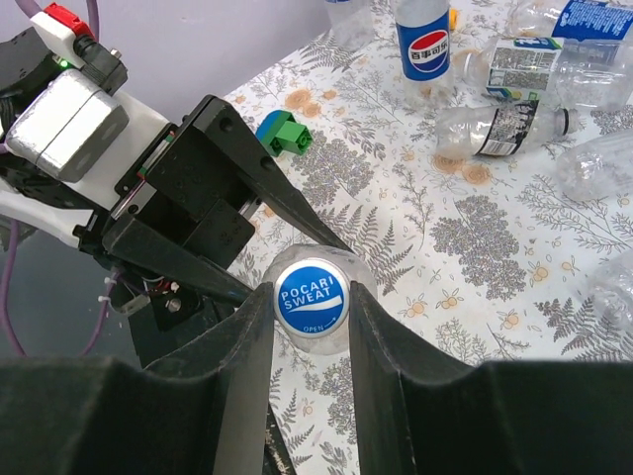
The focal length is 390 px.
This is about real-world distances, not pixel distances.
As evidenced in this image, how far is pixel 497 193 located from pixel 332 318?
41.6 cm

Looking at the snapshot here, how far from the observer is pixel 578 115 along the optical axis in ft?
1.423

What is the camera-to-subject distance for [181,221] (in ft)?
0.793

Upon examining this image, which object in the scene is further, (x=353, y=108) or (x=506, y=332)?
(x=353, y=108)

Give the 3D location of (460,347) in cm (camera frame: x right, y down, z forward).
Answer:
(14.6, 10.8, 39.5)

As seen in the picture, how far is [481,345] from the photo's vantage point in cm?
39.0

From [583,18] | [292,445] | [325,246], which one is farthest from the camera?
[583,18]

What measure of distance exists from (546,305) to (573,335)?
36mm

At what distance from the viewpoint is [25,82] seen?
0.668ft

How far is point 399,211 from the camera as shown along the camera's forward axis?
0.488m

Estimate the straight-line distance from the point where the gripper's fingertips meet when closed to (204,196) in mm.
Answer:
120

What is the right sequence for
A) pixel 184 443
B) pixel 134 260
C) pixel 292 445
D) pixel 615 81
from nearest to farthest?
pixel 184 443 → pixel 292 445 → pixel 134 260 → pixel 615 81

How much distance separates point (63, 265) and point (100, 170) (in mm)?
548

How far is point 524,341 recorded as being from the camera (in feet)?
1.242

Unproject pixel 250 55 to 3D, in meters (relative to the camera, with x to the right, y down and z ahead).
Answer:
(-0.124, -0.350, 0.728)

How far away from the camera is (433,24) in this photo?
0.420 metres

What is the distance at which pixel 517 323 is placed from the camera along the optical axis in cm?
38.8

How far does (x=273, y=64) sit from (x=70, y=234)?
1.663ft

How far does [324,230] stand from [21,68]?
0.187 m

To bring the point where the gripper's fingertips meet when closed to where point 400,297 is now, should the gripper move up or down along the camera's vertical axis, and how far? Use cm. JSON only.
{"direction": "down", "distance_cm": 4.4}

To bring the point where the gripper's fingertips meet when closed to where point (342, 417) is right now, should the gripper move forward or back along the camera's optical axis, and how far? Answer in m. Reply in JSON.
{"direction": "back", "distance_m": 0.099}

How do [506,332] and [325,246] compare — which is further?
[506,332]

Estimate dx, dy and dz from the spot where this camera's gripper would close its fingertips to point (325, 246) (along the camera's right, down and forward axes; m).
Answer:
(0.007, -0.016, 0.089)

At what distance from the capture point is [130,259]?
20.0cm

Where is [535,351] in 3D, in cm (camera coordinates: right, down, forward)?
(21.1, 10.6, 37.2)

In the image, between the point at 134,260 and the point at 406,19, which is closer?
the point at 134,260

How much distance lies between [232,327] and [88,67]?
139mm
